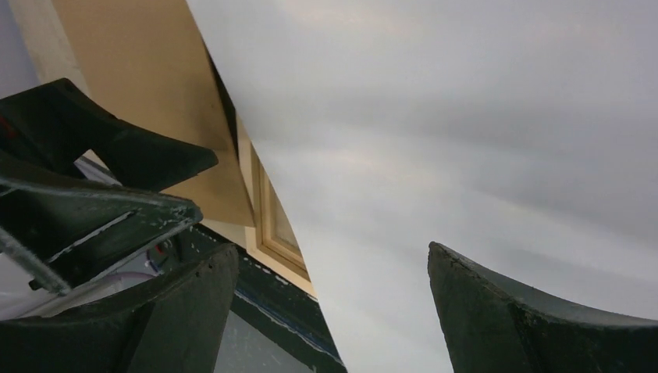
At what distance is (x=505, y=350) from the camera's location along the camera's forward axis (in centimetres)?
7.9

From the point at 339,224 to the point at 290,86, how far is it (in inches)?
4.27

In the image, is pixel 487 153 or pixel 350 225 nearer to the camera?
pixel 487 153

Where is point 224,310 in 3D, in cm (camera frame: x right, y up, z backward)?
(-4.0, -4.8, -13.1)

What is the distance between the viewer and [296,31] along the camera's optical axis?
0.734 ft

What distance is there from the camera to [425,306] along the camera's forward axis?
238 millimetres

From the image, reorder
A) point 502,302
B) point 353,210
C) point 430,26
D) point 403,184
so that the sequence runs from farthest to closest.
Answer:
point 353,210
point 403,184
point 430,26
point 502,302

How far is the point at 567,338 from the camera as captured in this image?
5.8cm

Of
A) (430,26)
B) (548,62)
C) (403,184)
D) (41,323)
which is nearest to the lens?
(41,323)

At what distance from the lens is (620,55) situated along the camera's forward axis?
0.13 metres

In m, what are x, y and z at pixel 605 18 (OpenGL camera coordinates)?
(0.108, 0.066, -0.130)

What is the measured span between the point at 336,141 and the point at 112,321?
18.7 centimetres

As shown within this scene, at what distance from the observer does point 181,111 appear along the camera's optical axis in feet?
1.11

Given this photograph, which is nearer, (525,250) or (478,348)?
(478,348)

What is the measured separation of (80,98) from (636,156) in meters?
0.33

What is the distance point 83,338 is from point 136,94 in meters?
0.40

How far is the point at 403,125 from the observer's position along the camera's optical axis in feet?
0.66

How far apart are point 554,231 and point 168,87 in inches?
13.64

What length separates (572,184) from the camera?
0.16 metres

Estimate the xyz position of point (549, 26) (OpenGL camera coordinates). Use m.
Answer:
(0.094, 0.068, -0.141)

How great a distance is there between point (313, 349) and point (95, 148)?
279mm

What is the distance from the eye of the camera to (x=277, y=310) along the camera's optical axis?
383 mm

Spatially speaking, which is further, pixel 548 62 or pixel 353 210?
pixel 353 210
